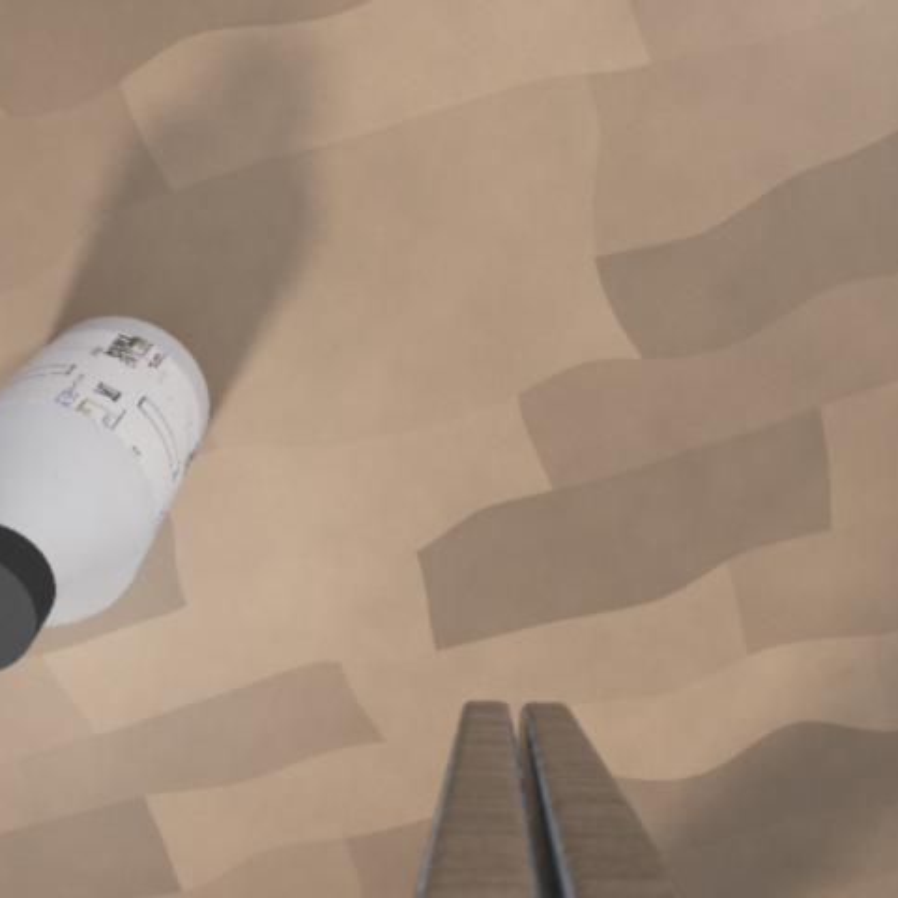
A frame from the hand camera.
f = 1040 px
tool tip to the bottle: 16.2 cm.
end-effector offset to the surface at (597,19): 3.9 cm right, then 5.9 cm up, then 23.5 cm forward.
the surface at (188,655) along-axis distance ahead of gripper: 23.0 cm.
the surface at (788,333) forward separation from the gripper tips along the approach axis: 23.5 cm.
left/right shift for the surface at (188,655): 9.3 cm left.
the surface at (788,333) side relative to gripper (left/right): Right.
